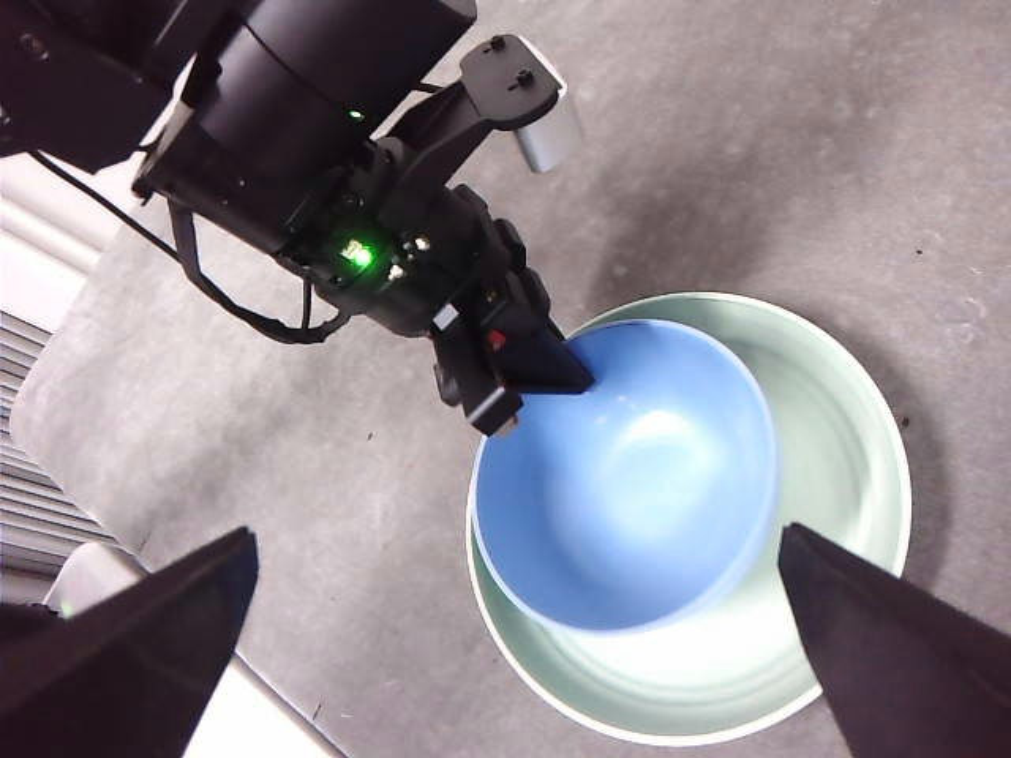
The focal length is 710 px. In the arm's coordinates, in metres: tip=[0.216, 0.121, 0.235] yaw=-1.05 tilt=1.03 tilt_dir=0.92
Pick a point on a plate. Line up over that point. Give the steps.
Plate: pixel (838, 458)
Going straight down, the gripper lands at: (795, 691)
Error right in the picture ≈ 0.031 m
Error up in the picture ≈ 0.093 m
Picture right, in the arm's axes = (cos(yaw), sin(yaw)) = (cos(-1.05), sin(-1.05)) = (0.498, -0.867)
Picture up, in the arm's axes = (-sin(yaw), cos(yaw)) = (0.867, 0.498)
Move = error right · picture right + error up · picture up = 0.031 · (0.498, -0.867) + 0.093 · (0.867, 0.498) = (0.096, 0.019) m
Target = tip + move = (0.216, 0.121) + (0.096, 0.019) = (0.312, 0.140) m
Distance to move = √(0.096² + 0.019²) = 0.098 m
Already lined up (within 0.02 m)? 0.098 ≥ 0.02, so no
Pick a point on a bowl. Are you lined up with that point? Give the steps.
Bowl: pixel (632, 476)
Going straight down, the gripper lands at: (795, 691)
Error right in the picture ≈ -0.059 m
Error up in the picture ≈ 0.100 m
Picture right, in the arm's axes = (cos(yaw), sin(yaw)) = (cos(-1.05), sin(-1.05)) = (0.498, -0.867)
Picture up, in the arm's axes = (-sin(yaw), cos(yaw)) = (0.867, 0.498)
Move = error right · picture right + error up · picture up = -0.059 · (0.498, -0.867) + 0.100 · (0.867, 0.498) = (0.057, 0.101) m
Target = tip + move = (0.216, 0.121) + (0.057, 0.101) = (0.273, 0.222) m
Distance to move = √(0.057² + 0.101²) = 0.116 m
Lined up (within 0.02 m)? 0.116 ≥ 0.02, so no
